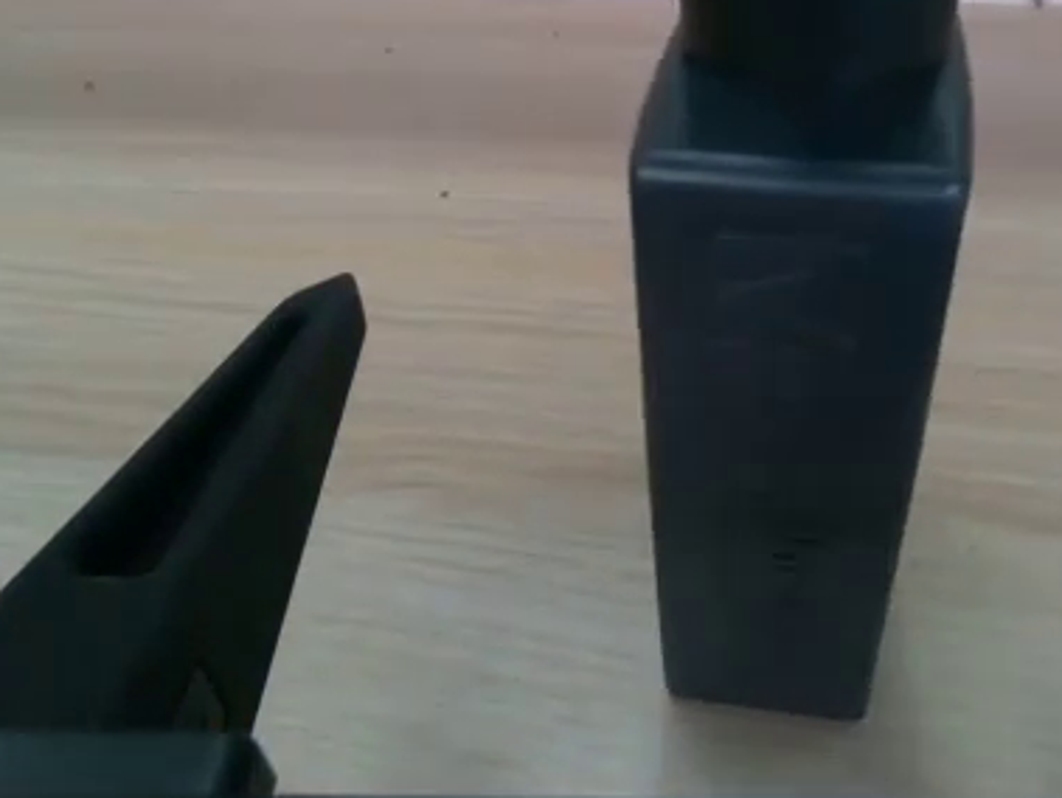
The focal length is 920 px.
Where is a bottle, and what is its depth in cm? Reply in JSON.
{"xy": [799, 397], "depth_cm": 11.3}
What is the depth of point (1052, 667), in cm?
17.5
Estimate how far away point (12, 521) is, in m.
0.208
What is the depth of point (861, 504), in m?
0.124
